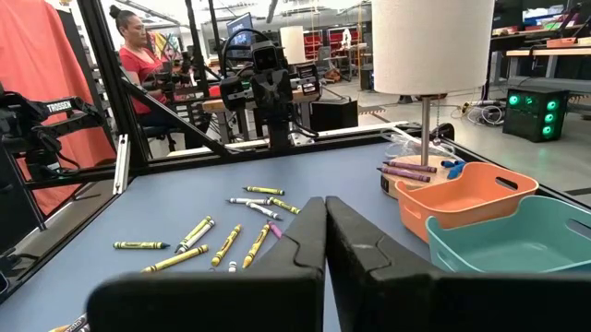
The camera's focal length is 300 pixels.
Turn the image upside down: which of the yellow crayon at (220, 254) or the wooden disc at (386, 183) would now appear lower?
the wooden disc
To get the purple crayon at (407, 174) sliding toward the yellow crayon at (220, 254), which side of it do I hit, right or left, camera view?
right
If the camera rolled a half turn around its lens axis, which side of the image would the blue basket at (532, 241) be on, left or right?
left
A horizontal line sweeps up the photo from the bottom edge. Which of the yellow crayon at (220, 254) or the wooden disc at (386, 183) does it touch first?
the yellow crayon
